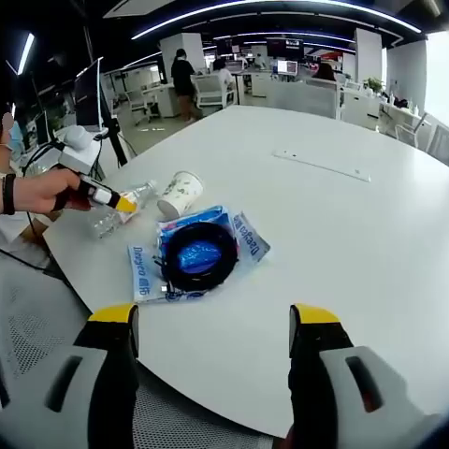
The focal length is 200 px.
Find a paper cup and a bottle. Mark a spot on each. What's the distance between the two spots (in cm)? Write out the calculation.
Paper cup: at (185, 187), depth: about 36.6 cm
Bottle: at (104, 219), depth: about 39.1 cm
Offset in the image plane: about 19.5 cm
Depth offset = 39.1 - 36.6 = 2.5 cm
Straight-line distance = sqrt(offset in the image plane^2 + depth offset^2) = sqrt(19.5^2 + 2.5^2) = 19.7 cm
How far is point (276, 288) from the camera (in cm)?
25.1
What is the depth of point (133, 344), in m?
0.077
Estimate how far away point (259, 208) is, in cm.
37.4
